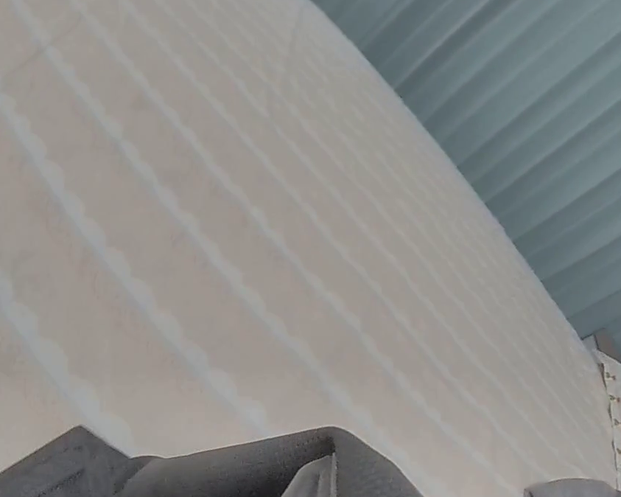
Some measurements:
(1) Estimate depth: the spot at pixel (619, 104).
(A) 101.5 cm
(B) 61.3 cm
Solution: (A)
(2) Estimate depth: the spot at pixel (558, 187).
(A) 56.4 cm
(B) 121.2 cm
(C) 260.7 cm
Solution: (B)
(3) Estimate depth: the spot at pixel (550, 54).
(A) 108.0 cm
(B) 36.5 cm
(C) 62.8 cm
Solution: (A)
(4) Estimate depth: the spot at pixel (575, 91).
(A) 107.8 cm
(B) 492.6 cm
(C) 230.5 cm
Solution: (A)
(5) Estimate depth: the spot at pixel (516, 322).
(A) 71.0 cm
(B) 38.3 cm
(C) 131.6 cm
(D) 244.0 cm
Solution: (A)
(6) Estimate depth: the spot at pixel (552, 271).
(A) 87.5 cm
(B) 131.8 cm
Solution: (B)
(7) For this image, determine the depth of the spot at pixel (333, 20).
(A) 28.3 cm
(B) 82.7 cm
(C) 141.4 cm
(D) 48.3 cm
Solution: (C)
